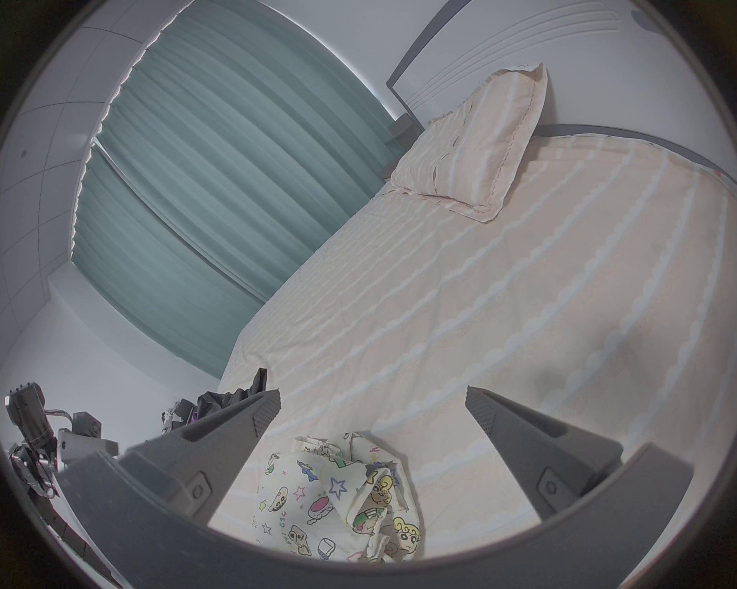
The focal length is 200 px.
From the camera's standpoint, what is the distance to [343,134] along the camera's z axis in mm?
1124

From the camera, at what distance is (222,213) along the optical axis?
123.1cm

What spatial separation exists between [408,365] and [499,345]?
0.126 metres

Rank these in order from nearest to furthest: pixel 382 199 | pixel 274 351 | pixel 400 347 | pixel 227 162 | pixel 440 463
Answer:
pixel 440 463 < pixel 400 347 < pixel 274 351 < pixel 382 199 < pixel 227 162

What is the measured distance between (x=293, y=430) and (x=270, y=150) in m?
1.547

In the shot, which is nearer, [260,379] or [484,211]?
[484,211]

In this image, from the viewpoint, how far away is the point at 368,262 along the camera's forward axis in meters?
0.572

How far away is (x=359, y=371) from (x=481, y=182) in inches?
17.34

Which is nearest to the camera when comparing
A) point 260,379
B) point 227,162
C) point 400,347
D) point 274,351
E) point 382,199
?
point 400,347

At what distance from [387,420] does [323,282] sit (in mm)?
584

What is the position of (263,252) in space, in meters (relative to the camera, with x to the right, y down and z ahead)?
(-0.830, -0.340, 1.456)

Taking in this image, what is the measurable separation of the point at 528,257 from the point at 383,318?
265mm

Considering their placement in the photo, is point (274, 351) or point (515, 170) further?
point (274, 351)

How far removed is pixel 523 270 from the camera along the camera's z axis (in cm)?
22.8

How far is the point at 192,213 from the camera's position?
116.2 cm

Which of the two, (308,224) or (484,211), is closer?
(484,211)

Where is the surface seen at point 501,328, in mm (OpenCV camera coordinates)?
(160, 40, 211)

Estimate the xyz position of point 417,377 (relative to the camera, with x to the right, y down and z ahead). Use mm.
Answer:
(67, 111, 252)

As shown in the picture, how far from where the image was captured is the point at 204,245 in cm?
131.2

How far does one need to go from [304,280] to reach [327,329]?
548 mm

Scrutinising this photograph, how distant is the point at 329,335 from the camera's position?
0.475 meters

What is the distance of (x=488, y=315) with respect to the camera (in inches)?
9.17

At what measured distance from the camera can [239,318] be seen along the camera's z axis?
1726 millimetres
